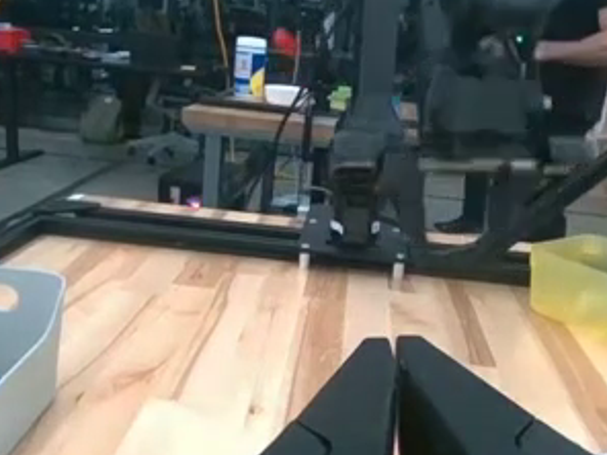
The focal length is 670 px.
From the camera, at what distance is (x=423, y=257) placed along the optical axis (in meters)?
0.76

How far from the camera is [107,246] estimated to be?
0.76 m

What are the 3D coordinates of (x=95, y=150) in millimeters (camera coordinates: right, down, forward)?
(-1308, -484, 4279)

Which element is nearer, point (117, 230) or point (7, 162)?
point (117, 230)

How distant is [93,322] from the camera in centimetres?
57.4

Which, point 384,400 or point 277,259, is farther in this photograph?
point 277,259

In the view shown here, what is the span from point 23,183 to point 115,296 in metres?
3.39

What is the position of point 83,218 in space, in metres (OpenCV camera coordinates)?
(-0.264, -0.011, 0.816)

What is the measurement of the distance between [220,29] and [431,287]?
3.52 metres

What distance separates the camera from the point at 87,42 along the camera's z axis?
157.16 inches

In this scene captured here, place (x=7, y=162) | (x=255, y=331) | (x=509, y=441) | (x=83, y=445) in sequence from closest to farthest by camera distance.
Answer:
(x=509, y=441) < (x=83, y=445) < (x=255, y=331) < (x=7, y=162)

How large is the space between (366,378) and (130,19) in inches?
168.45

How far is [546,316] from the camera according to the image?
68.6 centimetres

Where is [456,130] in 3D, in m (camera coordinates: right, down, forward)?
(0.107, -0.068, 0.460)

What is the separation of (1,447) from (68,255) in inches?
14.52

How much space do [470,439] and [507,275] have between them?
2.381 ft

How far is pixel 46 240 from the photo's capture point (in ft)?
2.50

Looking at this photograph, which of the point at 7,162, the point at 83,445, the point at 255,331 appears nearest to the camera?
the point at 83,445

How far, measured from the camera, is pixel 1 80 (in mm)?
4150

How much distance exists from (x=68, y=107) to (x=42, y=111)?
16.9 centimetres

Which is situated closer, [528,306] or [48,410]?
[48,410]

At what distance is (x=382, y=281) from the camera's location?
0.73m

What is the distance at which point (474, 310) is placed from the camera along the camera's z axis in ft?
2.24
